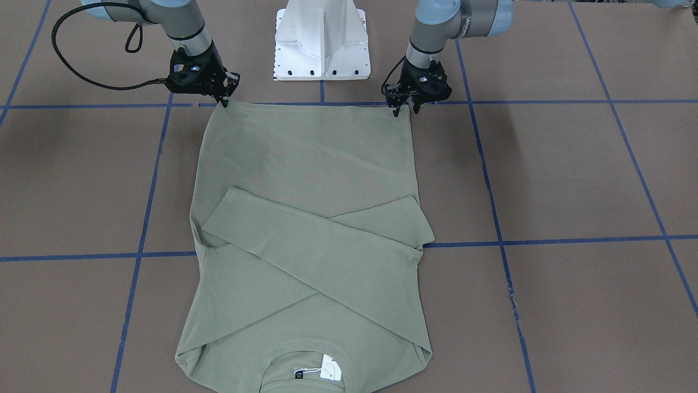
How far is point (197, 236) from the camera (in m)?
0.825
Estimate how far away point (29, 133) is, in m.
0.922
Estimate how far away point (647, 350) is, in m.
0.780
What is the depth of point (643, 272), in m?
0.847
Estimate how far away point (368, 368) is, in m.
0.731
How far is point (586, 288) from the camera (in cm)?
82.4
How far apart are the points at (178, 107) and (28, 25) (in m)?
0.541
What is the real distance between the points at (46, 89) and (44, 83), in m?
0.023
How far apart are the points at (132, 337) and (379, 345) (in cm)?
49.1
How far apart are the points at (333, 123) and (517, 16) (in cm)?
71.3
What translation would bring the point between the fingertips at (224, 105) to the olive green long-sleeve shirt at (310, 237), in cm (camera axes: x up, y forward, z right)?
-31.4, -7.8, 21.8
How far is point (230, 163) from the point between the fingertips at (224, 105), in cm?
14.2
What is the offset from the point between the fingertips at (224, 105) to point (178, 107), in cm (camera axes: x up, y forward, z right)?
0.9, 5.4, -13.8
